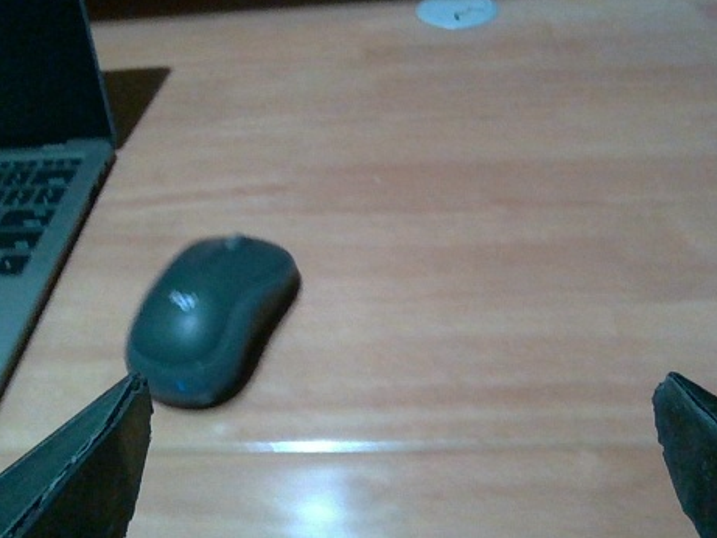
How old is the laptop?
Can't tell from the photo
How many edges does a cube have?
Twelve
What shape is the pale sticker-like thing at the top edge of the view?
Round or oval
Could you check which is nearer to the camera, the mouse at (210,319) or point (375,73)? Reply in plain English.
Pretty sure it's the mouse at (210,319).
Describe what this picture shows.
A dark computer mouse sits on a light wooden surface beside a partly visible open laptop, with the dark tips of a gripper at the lower corners.
